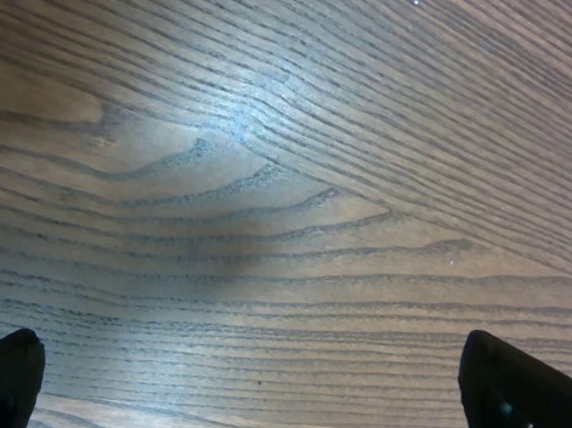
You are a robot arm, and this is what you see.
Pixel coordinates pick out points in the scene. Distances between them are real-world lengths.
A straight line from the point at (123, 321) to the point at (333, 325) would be 99 mm long.
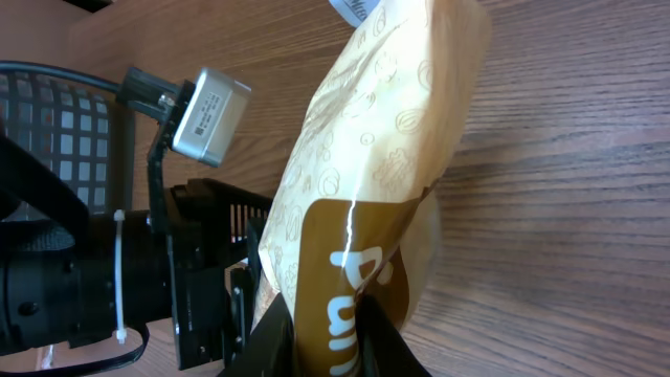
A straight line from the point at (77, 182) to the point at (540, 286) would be 574 mm long.
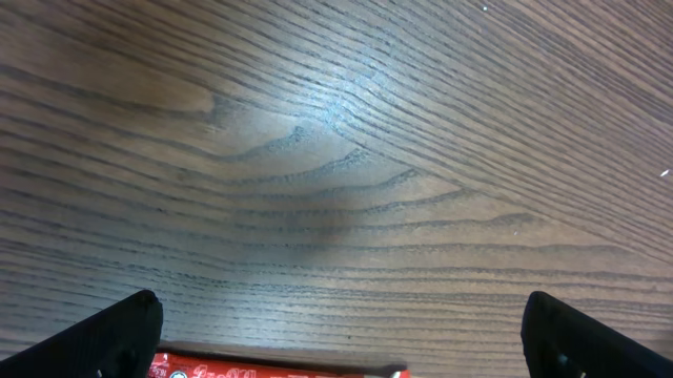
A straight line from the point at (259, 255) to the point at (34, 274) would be 93 mm long.
